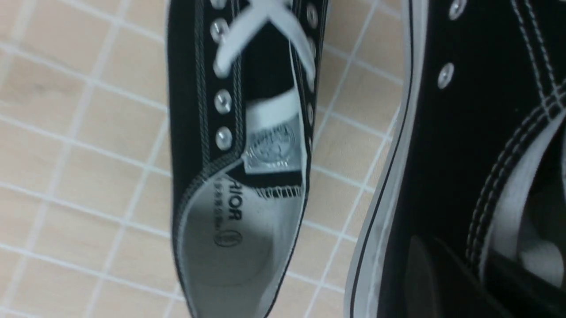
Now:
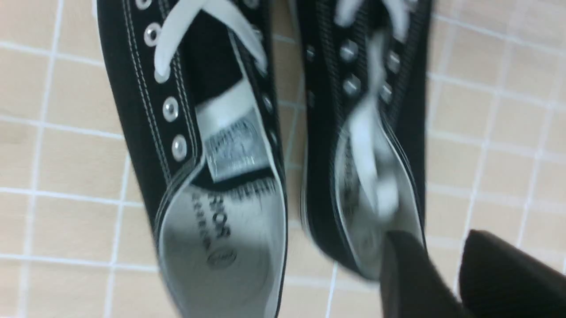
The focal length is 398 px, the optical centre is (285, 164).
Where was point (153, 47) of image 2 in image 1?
[217, 41]
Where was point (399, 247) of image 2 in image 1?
on the gripper
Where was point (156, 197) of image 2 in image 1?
[190, 174]
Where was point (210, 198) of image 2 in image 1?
[231, 182]
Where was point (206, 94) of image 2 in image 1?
[257, 94]
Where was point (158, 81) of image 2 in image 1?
[217, 75]
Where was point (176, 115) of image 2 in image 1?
[227, 108]
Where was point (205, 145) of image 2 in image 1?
[248, 141]
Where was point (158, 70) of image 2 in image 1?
[219, 64]
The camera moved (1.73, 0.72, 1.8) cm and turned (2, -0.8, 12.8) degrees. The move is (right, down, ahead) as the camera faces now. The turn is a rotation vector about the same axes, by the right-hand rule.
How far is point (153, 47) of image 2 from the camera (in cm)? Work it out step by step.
Match in image 1: (217, 41)
Lens distortion: small
Corrected for the turn = (217, 41) rotated by (-2, 0.8, -12.8) degrees = (200, 73)
Parallax in x = 200 - 153 = 47 px
Pixels from centre = 200 - 285 = -85 px
Depth = (focal length * move right - pixels from centre * move ahead) / parallax = (398 * 1.73 - (-85) * 1.8) / 47 = (688.54 - (-153)) / 47 = 841.54 / 47 = 17.9 cm
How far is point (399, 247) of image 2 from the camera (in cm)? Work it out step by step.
Match in image 1: it moves with the camera, so can't triangulate
Estimated depth ≈ 10.4 cm
